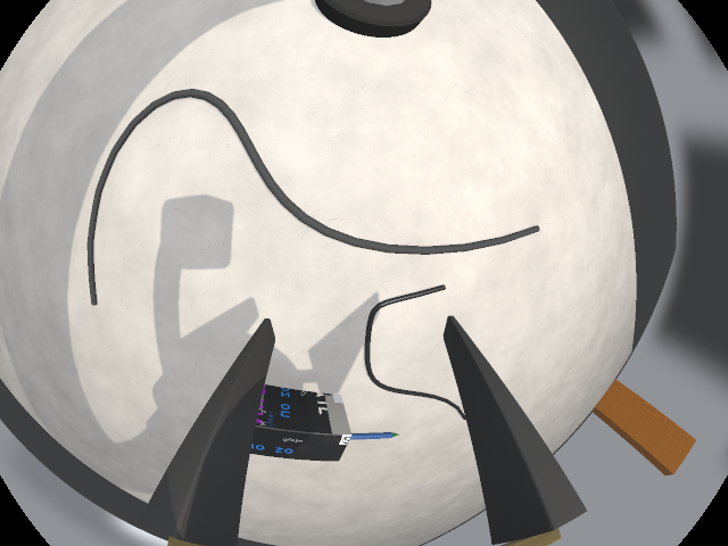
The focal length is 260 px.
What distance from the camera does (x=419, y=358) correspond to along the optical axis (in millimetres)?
226

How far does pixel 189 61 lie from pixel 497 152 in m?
0.26

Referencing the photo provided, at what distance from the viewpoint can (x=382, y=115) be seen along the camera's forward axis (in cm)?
15.8

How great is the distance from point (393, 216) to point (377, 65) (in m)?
0.12

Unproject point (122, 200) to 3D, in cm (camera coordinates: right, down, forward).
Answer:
(-17.8, -5.3, 12.6)

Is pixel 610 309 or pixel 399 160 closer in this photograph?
pixel 399 160

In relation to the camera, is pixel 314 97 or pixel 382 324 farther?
pixel 382 324

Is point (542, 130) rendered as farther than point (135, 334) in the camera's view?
Yes

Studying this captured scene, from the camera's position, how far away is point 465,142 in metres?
0.18

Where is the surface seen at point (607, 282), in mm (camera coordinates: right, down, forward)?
(409, 16, 297)

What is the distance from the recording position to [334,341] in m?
0.20

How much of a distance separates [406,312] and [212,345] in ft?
0.53

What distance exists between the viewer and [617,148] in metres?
1.10

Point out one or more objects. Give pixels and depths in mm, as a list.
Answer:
- pen [372,436]: 238 mm
- box [300,425]: 165 mm

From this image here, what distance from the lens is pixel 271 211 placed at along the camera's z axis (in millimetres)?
160

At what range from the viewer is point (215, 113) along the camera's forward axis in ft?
0.43

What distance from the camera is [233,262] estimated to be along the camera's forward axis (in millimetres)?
163

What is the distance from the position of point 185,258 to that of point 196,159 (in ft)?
0.23
